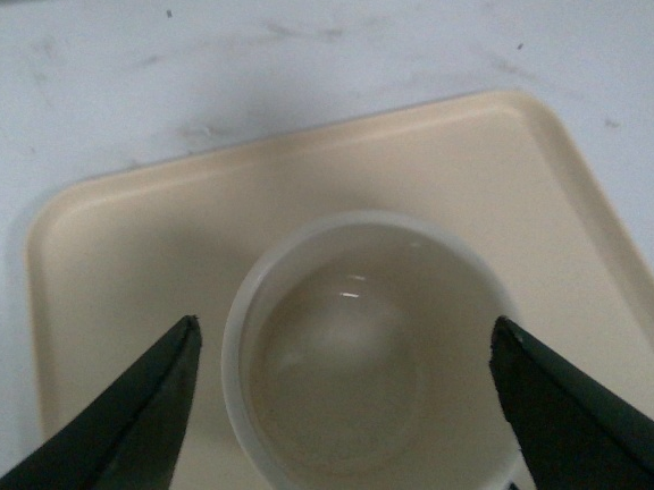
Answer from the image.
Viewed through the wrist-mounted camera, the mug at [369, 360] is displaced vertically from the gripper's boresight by 91 millimetres down.
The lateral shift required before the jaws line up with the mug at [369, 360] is 26 millimetres to the right.
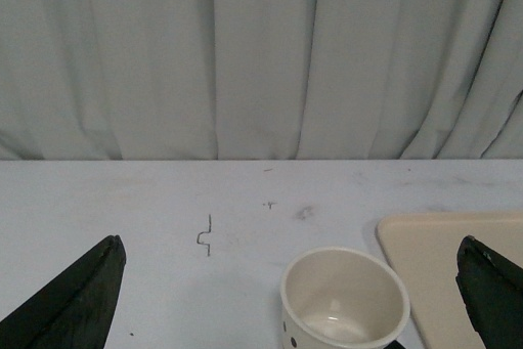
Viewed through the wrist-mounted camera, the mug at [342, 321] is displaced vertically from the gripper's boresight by 257 millimetres down.
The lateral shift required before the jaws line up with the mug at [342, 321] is 82 millimetres to the right.
